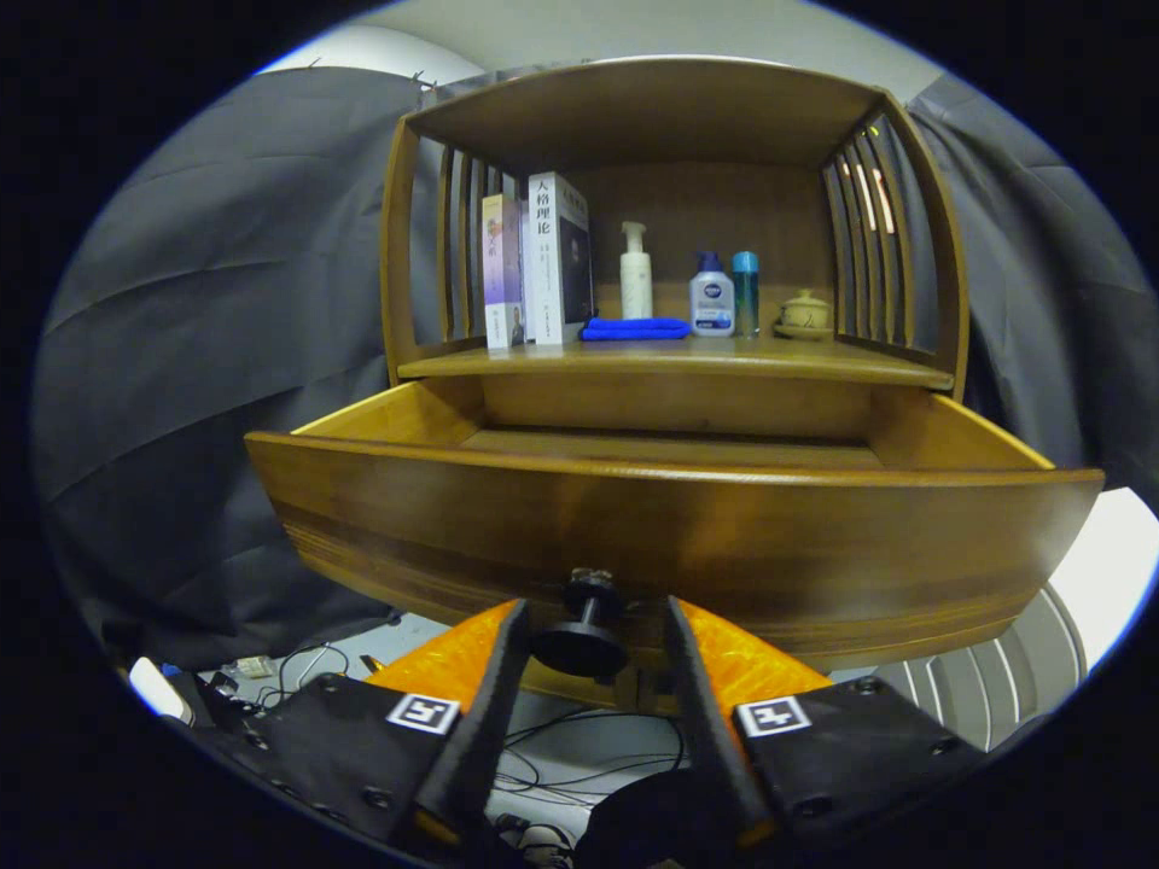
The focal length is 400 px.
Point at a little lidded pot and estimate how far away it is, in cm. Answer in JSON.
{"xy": [804, 315], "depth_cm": 47.1}
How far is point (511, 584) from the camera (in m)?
0.178
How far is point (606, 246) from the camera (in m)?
0.580
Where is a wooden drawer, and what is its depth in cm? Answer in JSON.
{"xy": [671, 531], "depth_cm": 14.2}
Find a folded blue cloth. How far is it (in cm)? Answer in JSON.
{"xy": [635, 327], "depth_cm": 47.4}
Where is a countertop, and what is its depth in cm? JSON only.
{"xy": [891, 368], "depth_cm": 26.2}
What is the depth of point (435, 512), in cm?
16.9
